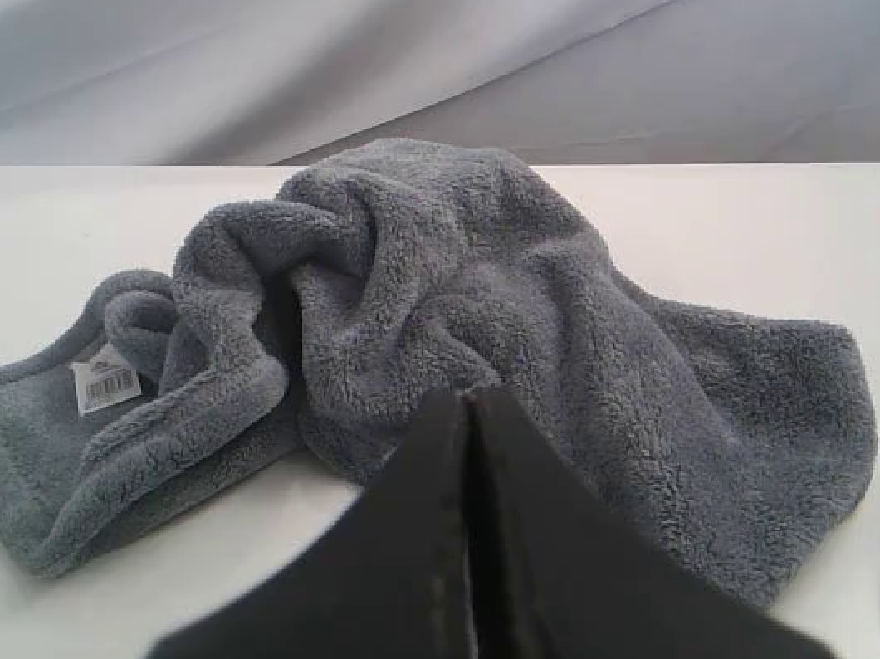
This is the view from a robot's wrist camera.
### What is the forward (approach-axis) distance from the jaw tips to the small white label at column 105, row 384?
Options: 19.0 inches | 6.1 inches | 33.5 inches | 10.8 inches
10.8 inches

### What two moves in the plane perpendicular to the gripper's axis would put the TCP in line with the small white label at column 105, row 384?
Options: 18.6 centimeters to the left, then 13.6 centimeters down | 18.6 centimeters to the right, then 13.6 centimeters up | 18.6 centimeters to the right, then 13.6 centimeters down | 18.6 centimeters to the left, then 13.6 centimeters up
18.6 centimeters to the left, then 13.6 centimeters down

